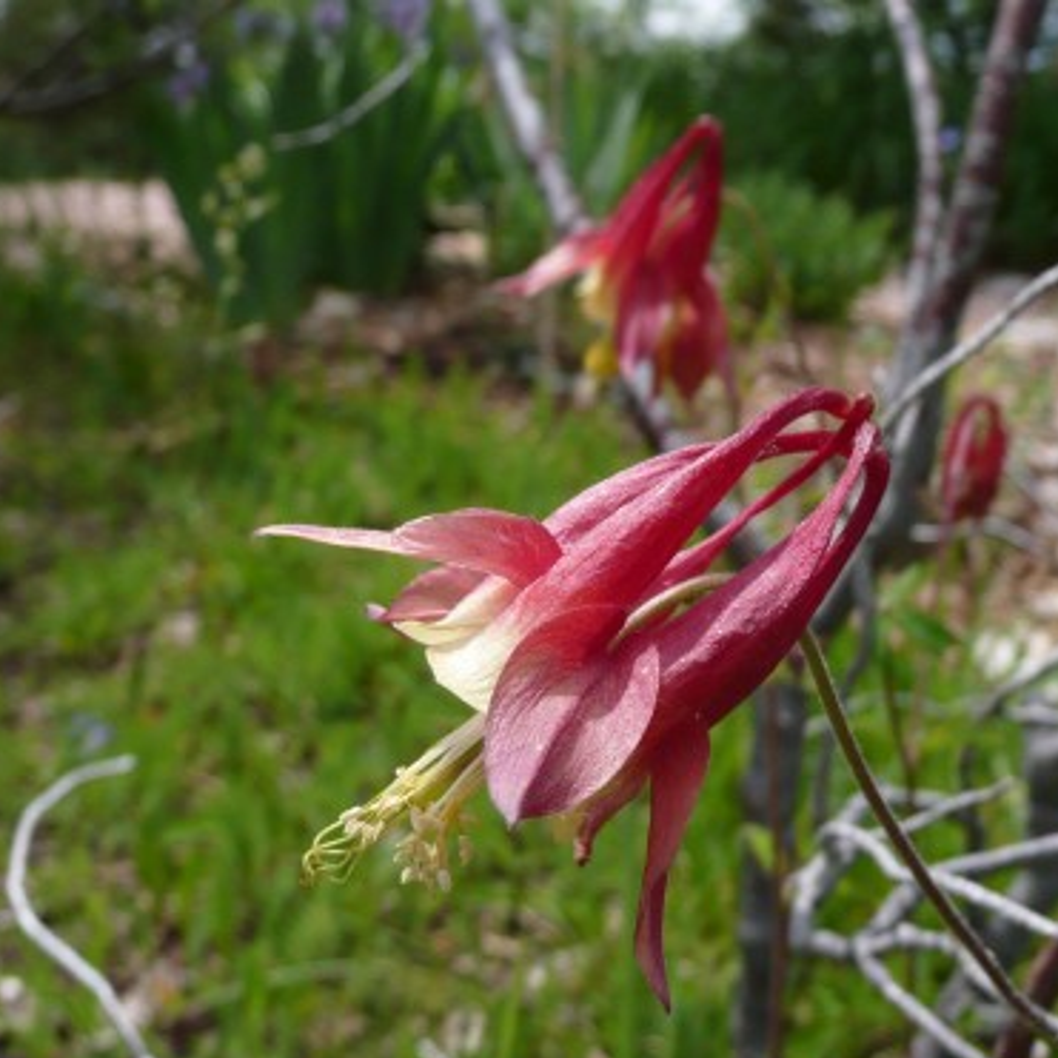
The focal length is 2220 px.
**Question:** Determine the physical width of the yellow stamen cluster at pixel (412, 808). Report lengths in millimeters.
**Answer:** 7 mm

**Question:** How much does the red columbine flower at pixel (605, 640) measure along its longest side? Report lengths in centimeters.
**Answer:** 4.3 cm

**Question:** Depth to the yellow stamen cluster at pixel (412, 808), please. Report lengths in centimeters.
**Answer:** 13.7 cm

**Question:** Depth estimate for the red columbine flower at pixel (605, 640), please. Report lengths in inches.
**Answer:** 5.2 in

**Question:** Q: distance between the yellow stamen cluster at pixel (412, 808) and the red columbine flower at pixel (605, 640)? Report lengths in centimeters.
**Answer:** 1.7 cm

